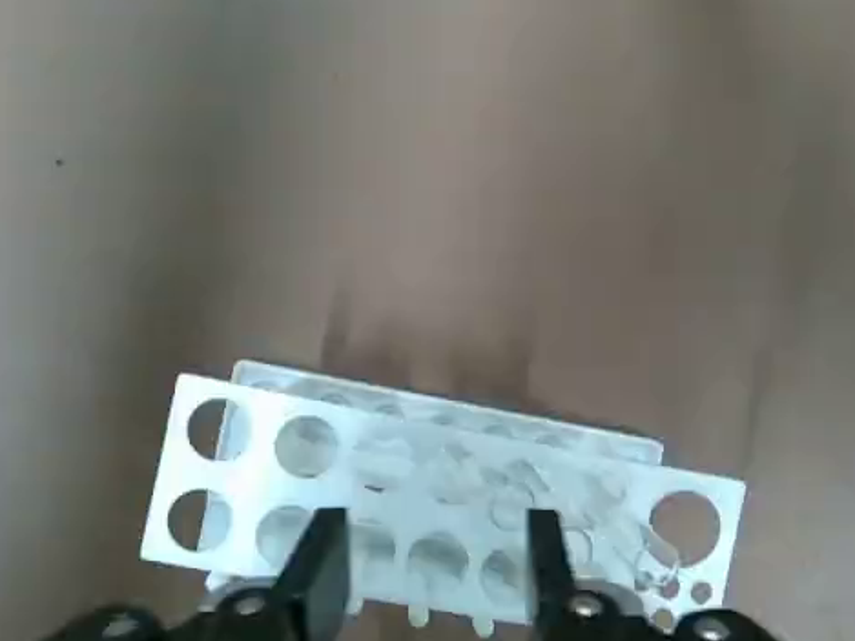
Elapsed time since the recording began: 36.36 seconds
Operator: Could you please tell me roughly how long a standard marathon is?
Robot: About 42.2 kilometres.
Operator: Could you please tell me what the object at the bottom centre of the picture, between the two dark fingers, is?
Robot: A white plastic rack with holes.
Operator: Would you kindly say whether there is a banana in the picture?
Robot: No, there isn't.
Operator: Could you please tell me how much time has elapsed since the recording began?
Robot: The elapsed time is 36.36 seconds.
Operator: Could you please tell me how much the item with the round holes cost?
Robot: Can't tell from the photo.
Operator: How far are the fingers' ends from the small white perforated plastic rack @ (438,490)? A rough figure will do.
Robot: Distance from the fingertips to the small white perforated plastic rack @ (438,490): 113 mm.
